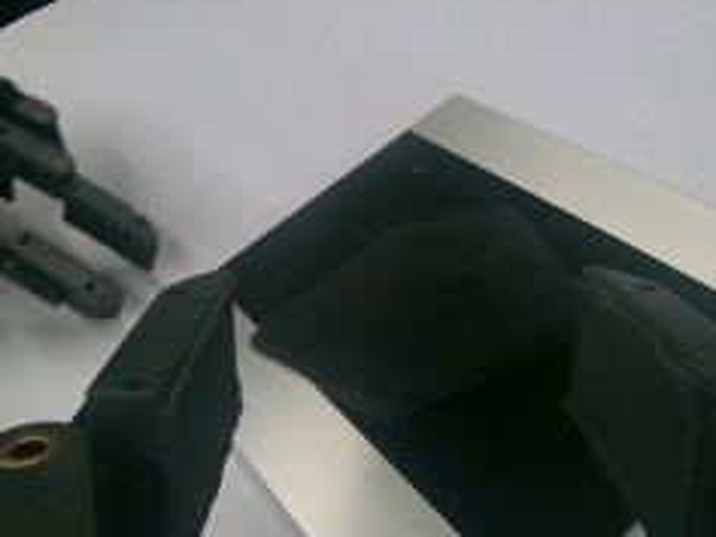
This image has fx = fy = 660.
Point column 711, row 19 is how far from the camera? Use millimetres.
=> 275 millimetres.
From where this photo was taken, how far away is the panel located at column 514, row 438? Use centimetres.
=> 17.7 centimetres.
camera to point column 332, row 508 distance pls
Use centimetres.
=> 17.6 centimetres.
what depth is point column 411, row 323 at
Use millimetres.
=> 210 millimetres.
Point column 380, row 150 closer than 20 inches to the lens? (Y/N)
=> Y.
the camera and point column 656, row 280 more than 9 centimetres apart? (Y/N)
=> Y.
